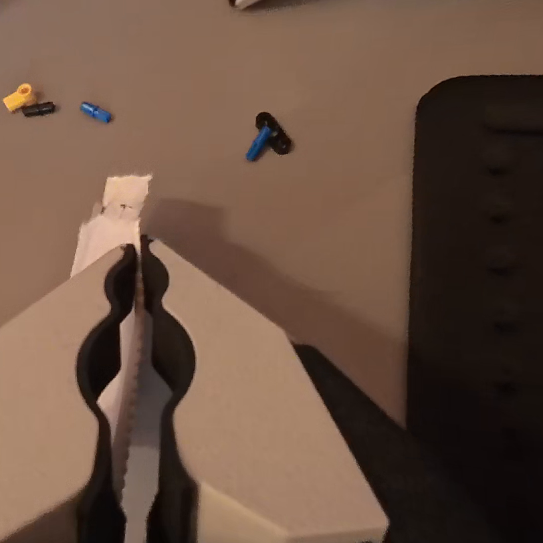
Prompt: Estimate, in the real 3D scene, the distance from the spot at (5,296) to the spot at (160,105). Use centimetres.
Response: 12.0 centimetres

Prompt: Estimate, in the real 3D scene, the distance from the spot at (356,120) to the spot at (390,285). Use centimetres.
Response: 8.2 centimetres

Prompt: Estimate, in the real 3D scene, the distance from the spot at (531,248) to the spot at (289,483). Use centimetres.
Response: 17.7 centimetres

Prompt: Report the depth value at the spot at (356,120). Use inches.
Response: 10.5 inches

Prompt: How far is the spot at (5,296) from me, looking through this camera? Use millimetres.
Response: 217 millimetres

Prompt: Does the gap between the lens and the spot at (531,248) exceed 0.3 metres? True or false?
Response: false

